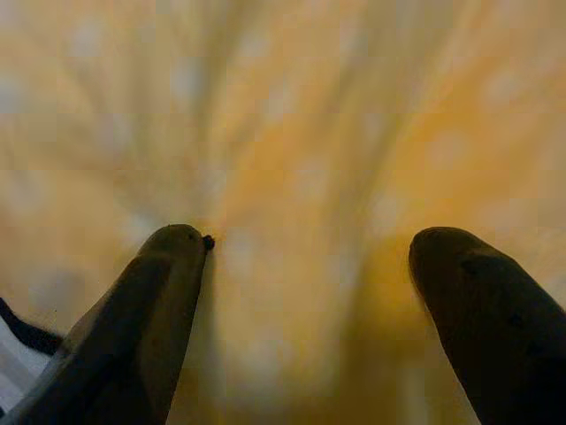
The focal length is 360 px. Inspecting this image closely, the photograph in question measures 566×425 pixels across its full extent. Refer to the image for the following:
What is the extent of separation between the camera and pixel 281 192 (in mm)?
107

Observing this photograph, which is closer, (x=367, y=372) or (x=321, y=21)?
(x=367, y=372)

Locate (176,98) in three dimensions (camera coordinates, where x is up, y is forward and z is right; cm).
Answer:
(3.6, 11.5, -3.4)

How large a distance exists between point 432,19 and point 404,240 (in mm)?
73

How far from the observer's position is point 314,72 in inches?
4.56

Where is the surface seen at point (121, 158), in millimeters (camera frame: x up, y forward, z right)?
(16, 112, -50)

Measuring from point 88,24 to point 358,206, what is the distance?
0.361ft

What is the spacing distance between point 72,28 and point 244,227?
9.3 centimetres

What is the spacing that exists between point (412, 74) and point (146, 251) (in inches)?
3.83

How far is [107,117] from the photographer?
115 mm

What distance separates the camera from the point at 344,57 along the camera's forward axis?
0.384 ft

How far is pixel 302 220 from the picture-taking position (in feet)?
0.346

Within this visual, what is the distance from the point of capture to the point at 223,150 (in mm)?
110

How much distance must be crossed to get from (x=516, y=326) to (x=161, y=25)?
0.424 feet

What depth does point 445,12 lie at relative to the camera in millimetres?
115

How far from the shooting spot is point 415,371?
0.097 meters

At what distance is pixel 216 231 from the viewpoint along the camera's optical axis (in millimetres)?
108

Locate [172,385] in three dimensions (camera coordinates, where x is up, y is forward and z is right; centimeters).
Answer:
(-3.6, 7.3, -2.3)

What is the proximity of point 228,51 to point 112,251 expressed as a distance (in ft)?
0.238
